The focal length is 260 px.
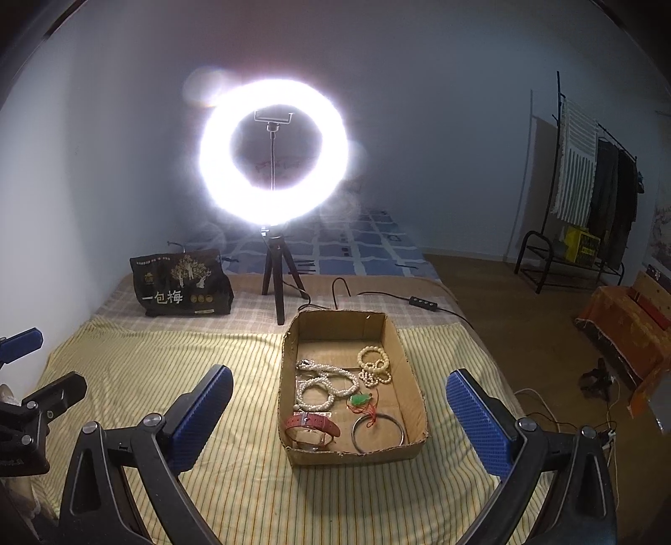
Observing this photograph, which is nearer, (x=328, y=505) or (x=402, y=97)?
(x=328, y=505)

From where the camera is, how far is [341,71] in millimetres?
1219

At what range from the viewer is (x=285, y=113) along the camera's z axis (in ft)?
1.189

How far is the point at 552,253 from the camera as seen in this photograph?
1.297 m

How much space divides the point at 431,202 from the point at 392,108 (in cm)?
72.5

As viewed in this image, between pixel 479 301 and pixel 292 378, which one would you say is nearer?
pixel 292 378

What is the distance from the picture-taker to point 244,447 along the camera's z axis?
28.0 centimetres

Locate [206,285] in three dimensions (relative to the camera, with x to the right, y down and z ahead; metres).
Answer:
(-0.278, -0.012, 0.501)

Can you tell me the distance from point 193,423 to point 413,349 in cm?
44.1

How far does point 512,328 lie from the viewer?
110.5 cm

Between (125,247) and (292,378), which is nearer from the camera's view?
(292,378)

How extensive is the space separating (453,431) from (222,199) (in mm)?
550

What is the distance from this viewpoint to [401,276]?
0.753 m

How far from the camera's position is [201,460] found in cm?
24.9

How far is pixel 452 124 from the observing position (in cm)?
139.6

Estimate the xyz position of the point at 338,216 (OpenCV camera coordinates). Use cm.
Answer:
(0.4, -37.1, 125.6)

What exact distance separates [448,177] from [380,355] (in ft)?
5.418
